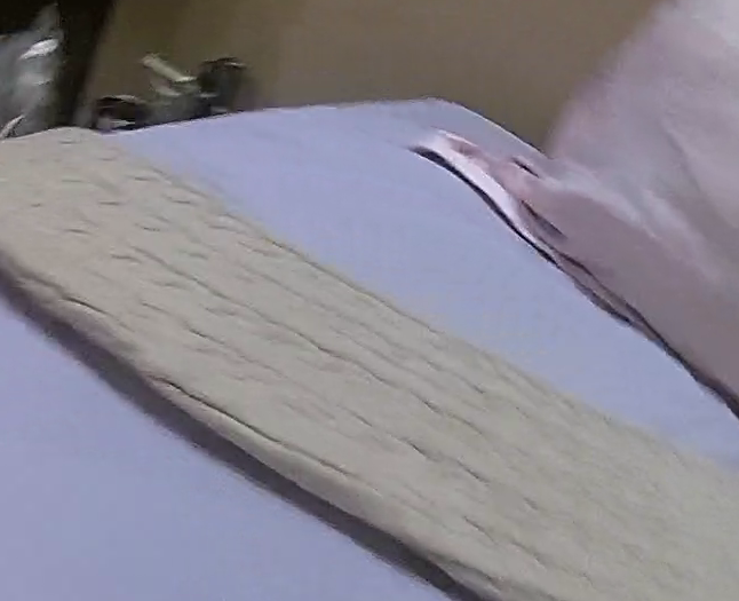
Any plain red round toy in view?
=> no
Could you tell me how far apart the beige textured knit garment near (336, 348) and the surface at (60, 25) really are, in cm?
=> 59.6
